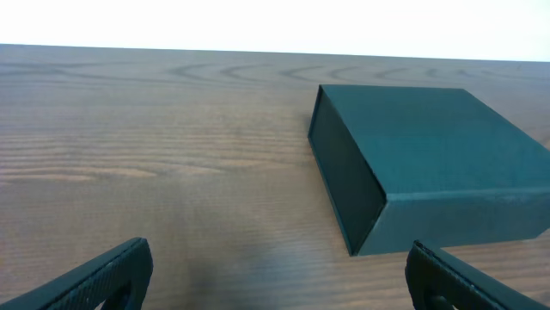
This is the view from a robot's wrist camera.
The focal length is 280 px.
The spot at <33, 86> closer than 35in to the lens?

Yes.

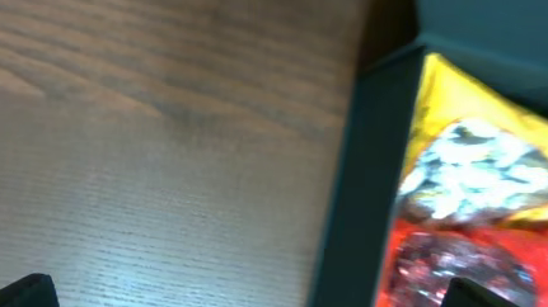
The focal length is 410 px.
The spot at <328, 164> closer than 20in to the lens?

Yes.

